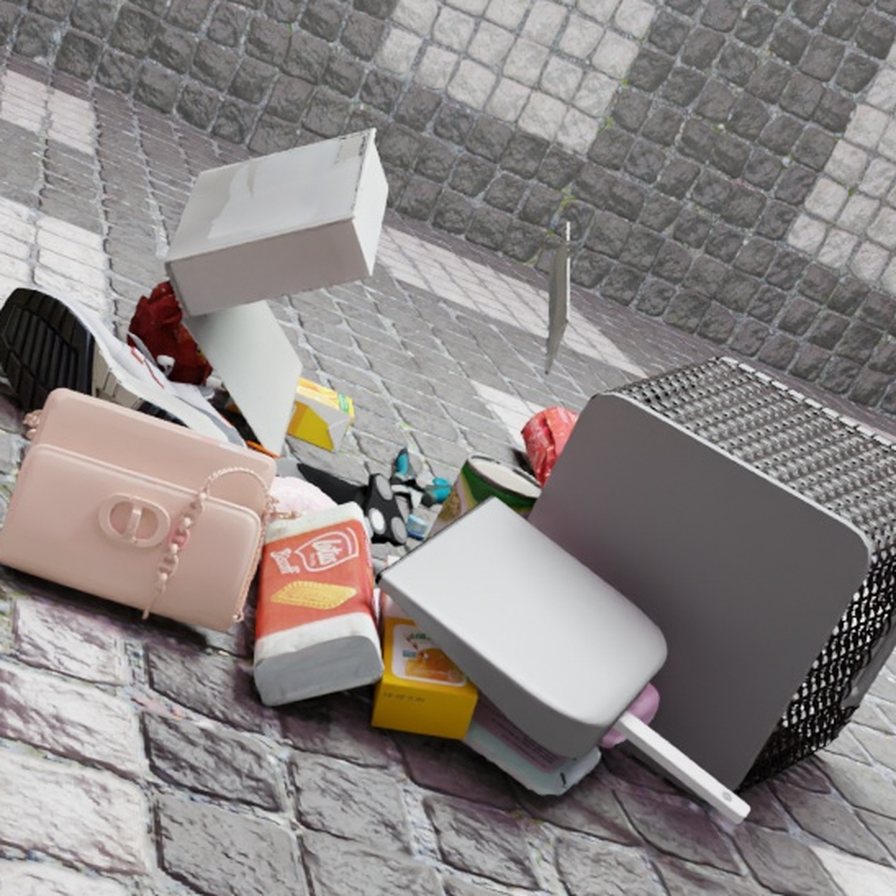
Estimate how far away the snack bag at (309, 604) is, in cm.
98.6
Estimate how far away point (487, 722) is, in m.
0.99
